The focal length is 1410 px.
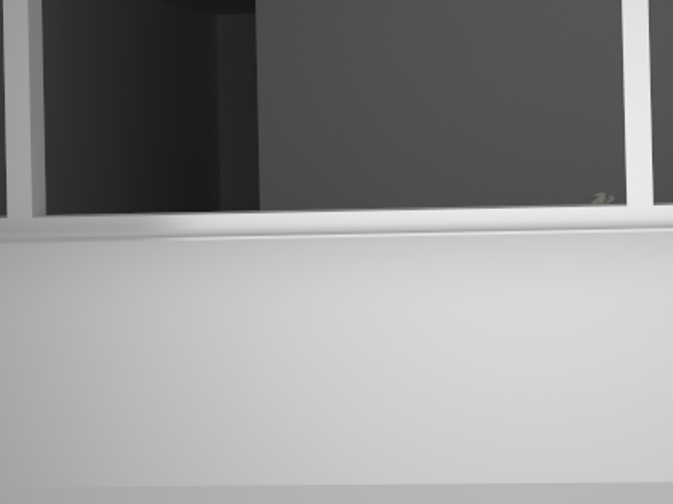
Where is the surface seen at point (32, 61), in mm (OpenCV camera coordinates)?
(-957, -607, 4613)

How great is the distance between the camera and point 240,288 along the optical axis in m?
4.86

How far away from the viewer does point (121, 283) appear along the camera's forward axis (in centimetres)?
493

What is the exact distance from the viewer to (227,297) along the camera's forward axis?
16.0 ft

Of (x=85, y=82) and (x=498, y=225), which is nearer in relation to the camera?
(x=498, y=225)

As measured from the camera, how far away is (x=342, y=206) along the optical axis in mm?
10237

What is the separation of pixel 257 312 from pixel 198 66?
9179 millimetres

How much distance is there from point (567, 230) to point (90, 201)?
7.20 meters

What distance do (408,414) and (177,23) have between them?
8878 mm

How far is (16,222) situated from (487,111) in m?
5.78

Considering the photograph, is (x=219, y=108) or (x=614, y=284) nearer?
(x=614, y=284)

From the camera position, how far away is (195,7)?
43.6 feet

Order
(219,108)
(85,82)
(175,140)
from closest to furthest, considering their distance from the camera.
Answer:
(85,82), (175,140), (219,108)

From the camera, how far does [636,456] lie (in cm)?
466

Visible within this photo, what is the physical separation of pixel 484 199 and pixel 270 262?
538 centimetres

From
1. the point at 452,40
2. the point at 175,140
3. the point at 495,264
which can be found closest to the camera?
the point at 495,264

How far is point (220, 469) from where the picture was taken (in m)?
4.93

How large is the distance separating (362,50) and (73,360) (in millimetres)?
5516

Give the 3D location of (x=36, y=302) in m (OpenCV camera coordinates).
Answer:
(-1.00, 0.16, 5.00)

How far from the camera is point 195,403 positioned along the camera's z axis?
4.93 meters

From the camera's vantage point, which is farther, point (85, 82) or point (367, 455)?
point (85, 82)

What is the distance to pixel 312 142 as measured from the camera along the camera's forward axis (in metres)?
10.2

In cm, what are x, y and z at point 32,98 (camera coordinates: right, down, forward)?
(-96, -49, 462)
